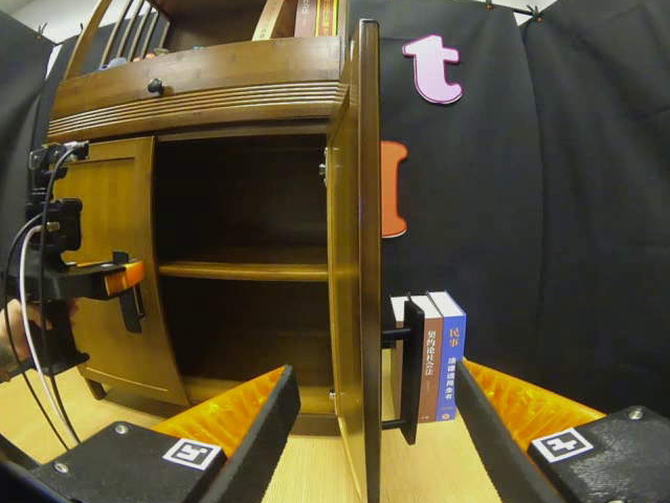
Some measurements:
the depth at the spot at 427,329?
20.6 inches.

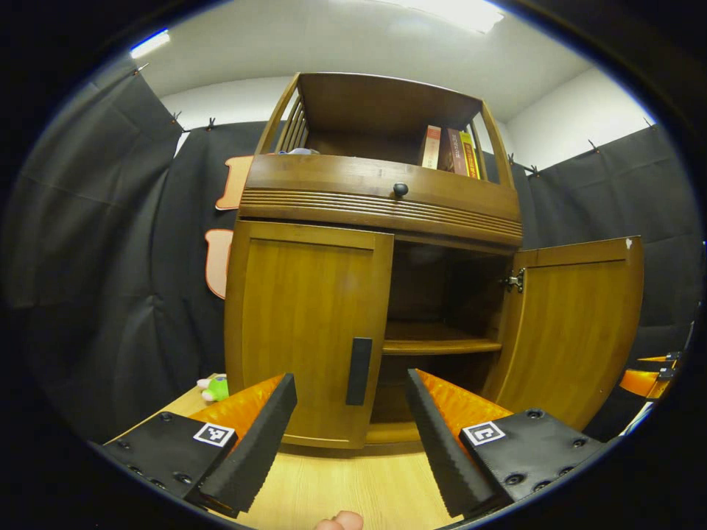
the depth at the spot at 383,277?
15.3 inches.

